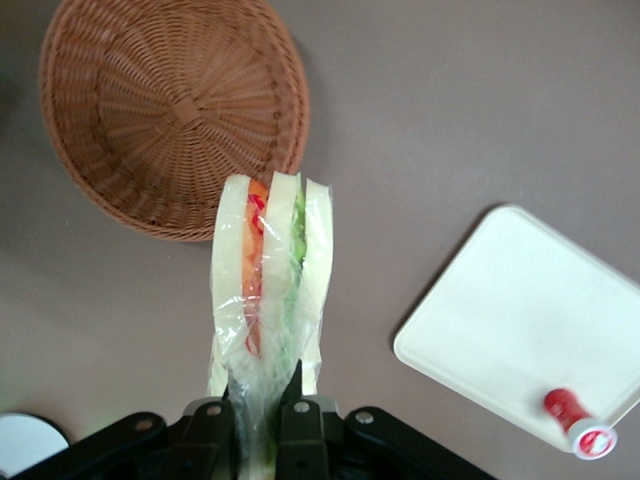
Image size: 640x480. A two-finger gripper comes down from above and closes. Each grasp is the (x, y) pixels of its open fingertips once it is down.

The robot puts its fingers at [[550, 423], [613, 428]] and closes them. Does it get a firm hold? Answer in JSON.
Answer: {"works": true}

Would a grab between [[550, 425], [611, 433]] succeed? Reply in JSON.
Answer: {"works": true}

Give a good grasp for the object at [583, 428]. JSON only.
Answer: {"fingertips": [[556, 441], [606, 412]]}

